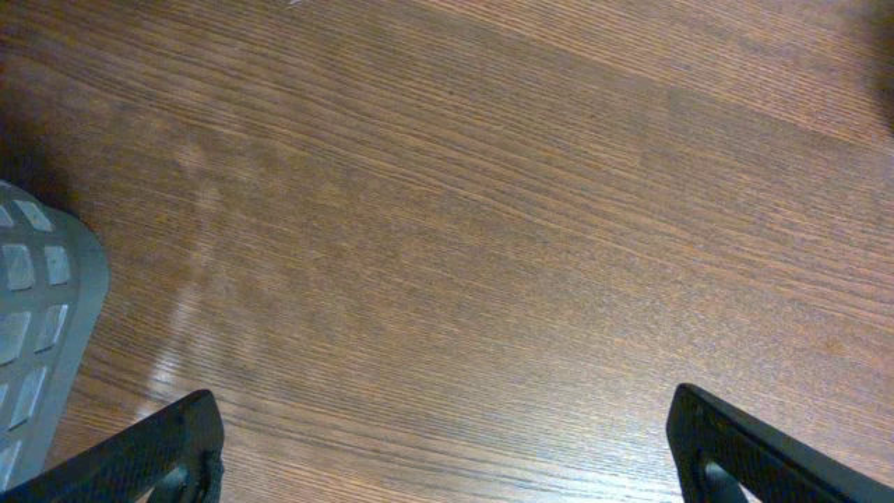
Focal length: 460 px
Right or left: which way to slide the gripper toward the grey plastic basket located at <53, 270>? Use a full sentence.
The grey plastic basket located at <53, 270> is positioned to the gripper's left.
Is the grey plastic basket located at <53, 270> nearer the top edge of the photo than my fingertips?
Yes.
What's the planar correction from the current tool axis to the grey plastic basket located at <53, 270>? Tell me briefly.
Go 17.7 centimetres to the left and 2.4 centimetres down.
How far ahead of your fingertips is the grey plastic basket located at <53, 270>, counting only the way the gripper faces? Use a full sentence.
The axial distance from the jaws to the grey plastic basket located at <53, 270> is 10.7 centimetres.
